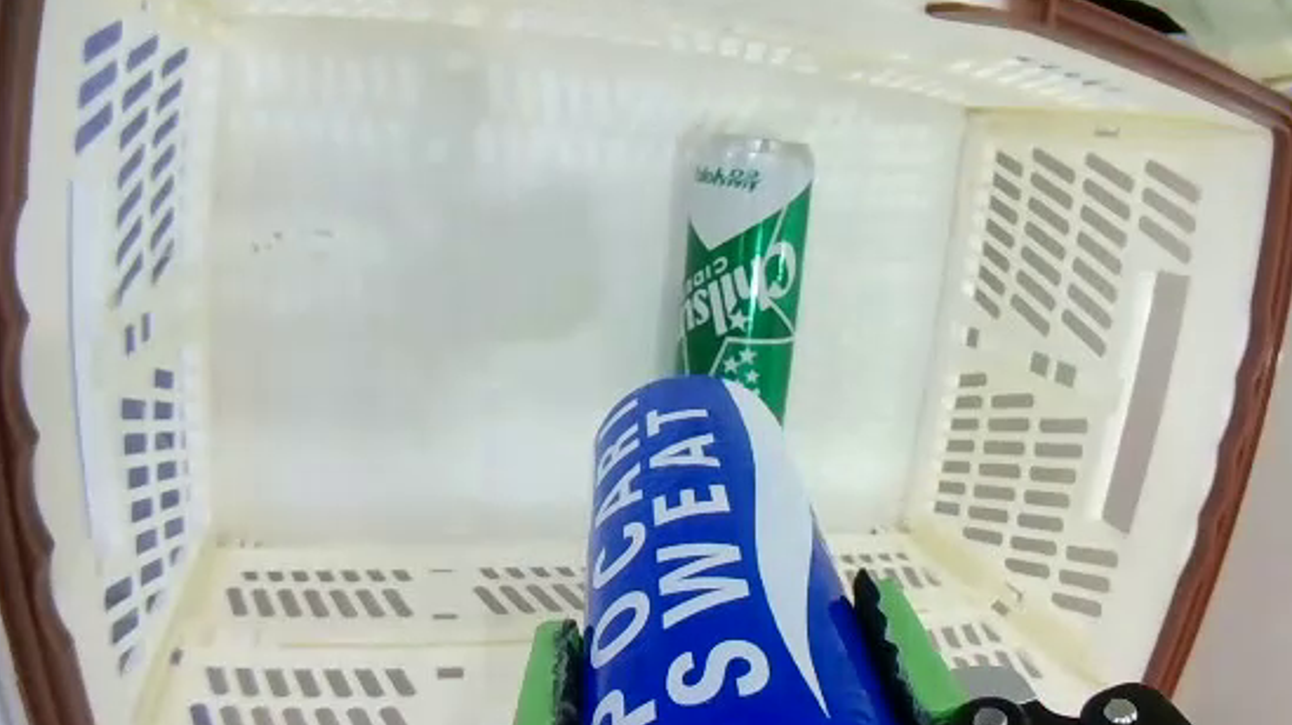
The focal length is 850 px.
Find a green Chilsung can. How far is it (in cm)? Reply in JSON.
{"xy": [744, 269], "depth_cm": 34.8}
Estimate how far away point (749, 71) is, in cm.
37.2
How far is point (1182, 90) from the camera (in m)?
0.216
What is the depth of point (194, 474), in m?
0.325
